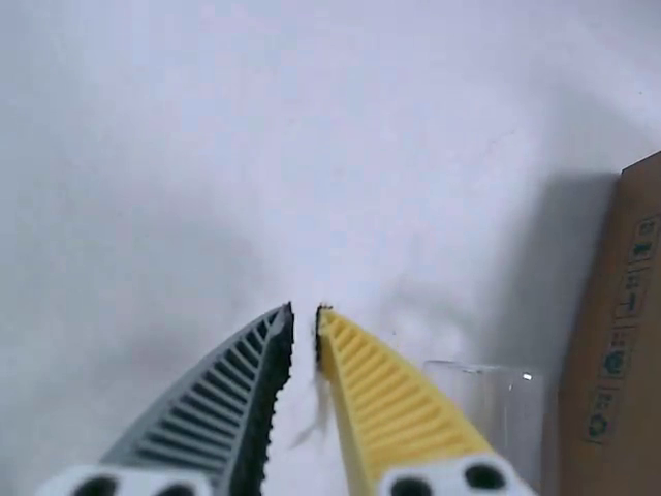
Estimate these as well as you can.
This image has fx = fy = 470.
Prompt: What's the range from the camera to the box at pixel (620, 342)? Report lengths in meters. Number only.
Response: 0.161

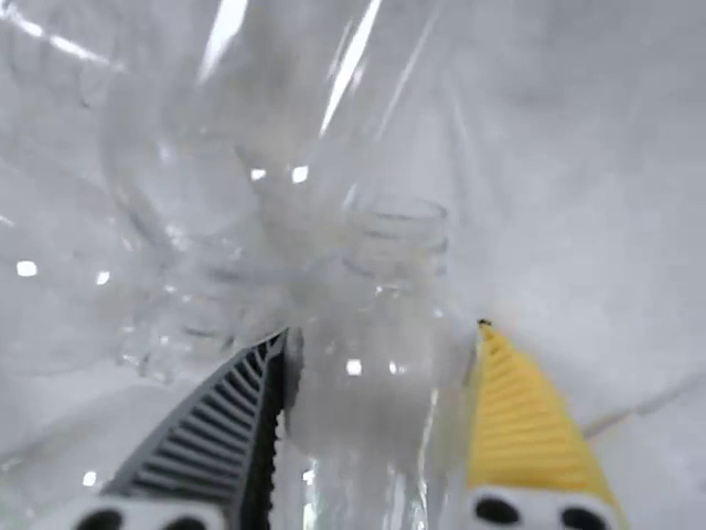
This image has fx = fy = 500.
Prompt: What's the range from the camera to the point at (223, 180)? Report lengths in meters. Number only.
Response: 0.125

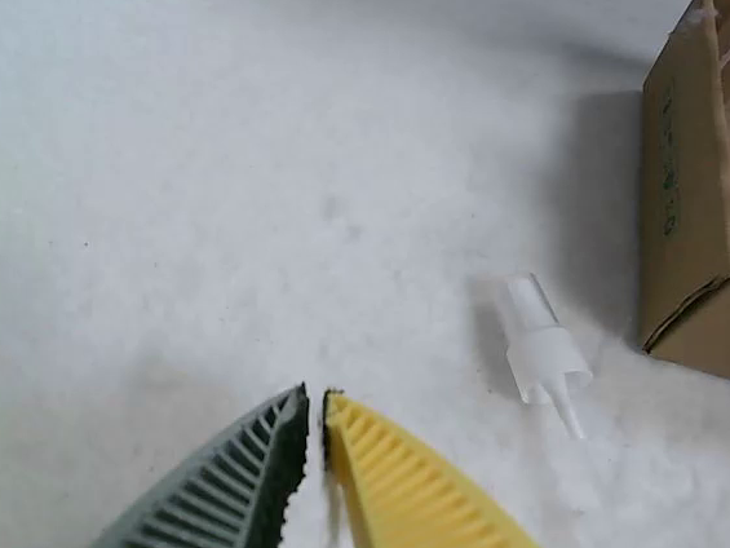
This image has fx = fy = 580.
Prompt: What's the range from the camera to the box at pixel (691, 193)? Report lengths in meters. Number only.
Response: 0.199

